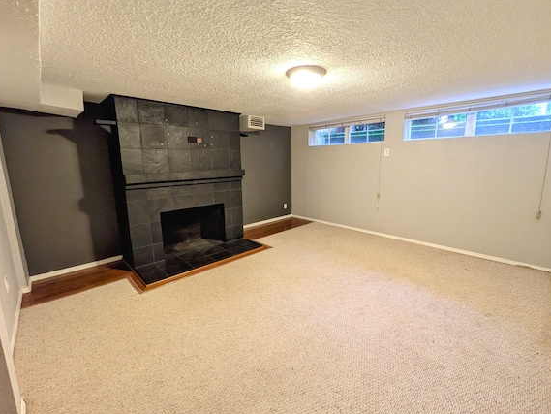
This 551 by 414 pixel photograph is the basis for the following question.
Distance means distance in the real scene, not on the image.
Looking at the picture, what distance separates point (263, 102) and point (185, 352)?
270cm

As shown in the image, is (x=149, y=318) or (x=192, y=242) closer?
(x=149, y=318)

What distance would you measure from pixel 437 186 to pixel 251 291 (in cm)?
293

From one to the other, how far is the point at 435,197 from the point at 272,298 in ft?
9.01

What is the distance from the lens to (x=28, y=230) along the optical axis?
9.15 ft

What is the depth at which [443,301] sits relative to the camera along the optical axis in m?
2.21

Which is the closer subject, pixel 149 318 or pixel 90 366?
pixel 90 366

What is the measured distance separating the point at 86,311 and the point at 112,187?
1.59 metres

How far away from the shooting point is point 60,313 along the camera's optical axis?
7.33 feet

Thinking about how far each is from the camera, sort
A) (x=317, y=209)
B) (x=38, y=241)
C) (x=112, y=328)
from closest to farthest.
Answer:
(x=112, y=328) → (x=38, y=241) → (x=317, y=209)

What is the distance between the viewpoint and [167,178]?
3110mm

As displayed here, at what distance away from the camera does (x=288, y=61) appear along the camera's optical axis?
1.80 meters

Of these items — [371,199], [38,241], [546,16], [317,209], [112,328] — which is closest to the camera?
[546,16]

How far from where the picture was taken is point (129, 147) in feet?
9.26

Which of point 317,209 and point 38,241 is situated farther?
point 317,209

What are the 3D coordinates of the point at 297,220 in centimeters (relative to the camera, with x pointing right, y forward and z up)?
(50, 525, -28)

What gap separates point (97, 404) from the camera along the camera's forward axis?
1406 millimetres

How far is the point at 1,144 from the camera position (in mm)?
2520

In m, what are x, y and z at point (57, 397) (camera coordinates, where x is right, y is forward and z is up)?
(-1.22, 1.46, -1.07)

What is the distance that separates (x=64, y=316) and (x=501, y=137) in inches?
193

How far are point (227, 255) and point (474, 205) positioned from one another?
11.0 feet

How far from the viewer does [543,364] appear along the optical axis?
59.5 inches

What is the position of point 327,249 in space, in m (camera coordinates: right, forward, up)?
(0.78, 3.56, -0.62)
